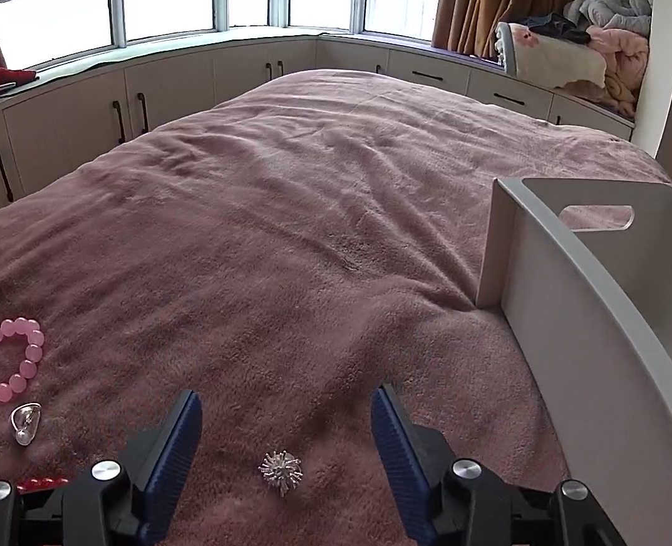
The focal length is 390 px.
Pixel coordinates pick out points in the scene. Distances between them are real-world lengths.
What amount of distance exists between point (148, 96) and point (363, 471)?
1.077 meters

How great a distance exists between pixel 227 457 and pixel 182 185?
0.855 ft

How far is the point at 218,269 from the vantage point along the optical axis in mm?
253

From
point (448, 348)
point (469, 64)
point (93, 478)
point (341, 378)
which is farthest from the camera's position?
point (469, 64)

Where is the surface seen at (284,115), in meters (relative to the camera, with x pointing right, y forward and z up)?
(-0.067, 0.509, 0.222)

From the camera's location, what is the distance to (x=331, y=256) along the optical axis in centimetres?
27.9

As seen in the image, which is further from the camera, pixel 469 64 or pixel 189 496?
pixel 469 64

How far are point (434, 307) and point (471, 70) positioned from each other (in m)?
1.487

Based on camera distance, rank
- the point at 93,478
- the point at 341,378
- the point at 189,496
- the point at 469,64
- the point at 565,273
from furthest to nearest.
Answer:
1. the point at 469,64
2. the point at 341,378
3. the point at 565,273
4. the point at 189,496
5. the point at 93,478

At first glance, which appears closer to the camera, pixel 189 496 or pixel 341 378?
pixel 189 496

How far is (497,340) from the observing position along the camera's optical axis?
0.234 metres

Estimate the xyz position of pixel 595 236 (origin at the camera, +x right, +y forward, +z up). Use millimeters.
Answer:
(193, 238, 29)

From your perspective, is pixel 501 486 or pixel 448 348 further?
pixel 448 348

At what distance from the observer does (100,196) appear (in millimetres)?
314

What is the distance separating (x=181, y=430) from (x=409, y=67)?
1.696m

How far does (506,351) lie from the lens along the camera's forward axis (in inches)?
8.89

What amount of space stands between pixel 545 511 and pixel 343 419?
0.405 feet

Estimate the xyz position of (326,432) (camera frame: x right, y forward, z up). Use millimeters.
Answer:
(-3, 173, -76)

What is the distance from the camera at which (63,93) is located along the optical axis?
65.6cm

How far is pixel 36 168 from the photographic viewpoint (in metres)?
0.664

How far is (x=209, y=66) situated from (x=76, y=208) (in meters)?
0.987

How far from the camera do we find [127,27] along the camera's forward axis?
4.200 feet

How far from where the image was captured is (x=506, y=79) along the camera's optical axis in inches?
51.47
